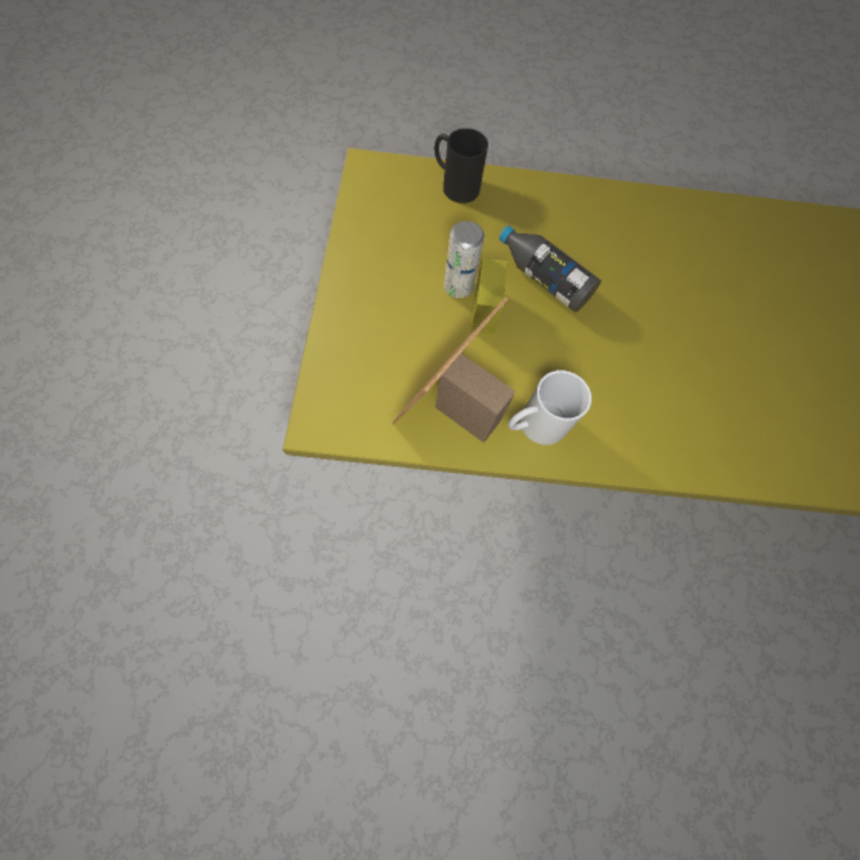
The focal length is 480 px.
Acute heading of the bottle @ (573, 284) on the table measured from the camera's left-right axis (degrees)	44
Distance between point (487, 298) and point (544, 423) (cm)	22.3
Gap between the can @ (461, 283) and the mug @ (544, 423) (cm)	22.7
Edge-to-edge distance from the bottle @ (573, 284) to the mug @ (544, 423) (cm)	17.0
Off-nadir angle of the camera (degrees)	21
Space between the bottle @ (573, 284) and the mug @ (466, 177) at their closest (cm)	11.5
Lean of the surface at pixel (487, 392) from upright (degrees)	90
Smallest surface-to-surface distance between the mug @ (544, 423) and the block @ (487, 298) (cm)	14.0
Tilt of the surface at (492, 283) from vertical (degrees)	90
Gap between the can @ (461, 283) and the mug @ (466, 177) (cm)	17.2
